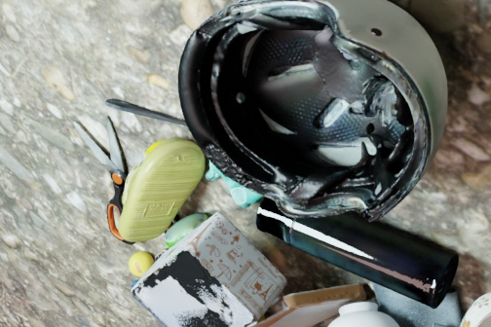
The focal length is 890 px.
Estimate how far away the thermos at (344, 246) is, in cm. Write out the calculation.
Opposite edges: (261, 200), (453, 281)
Actual span across the line of sight ~ 24.6 cm
Span in the image = sqrt((453 - 261)**2 + (281 - 200)**2) = 208 px
Depth = focal length * actual span / span in the image = 890 * 24.6 / 208 = 105.3 cm
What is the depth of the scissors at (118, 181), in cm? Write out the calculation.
Opposite edges: (74, 121), (171, 222)
Actual span across the line of sight ~ 20.6 cm
Span in the image = sqrt((171 - 74)**2 + (222 - 121)**2) = 140 px
Depth = focal length * actual span / span in the image = 890 * 20.6 / 140 = 131.0 cm
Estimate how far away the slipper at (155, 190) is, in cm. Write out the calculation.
Opposite edges: (189, 140), (122, 238)
Actual span across the line of sight ~ 16.1 cm
Span in the image = sqrt((189 - 122)**2 + (238 - 140)**2) = 119 px
Depth = focal length * actual span / span in the image = 890 * 16.1 / 119 = 120.4 cm
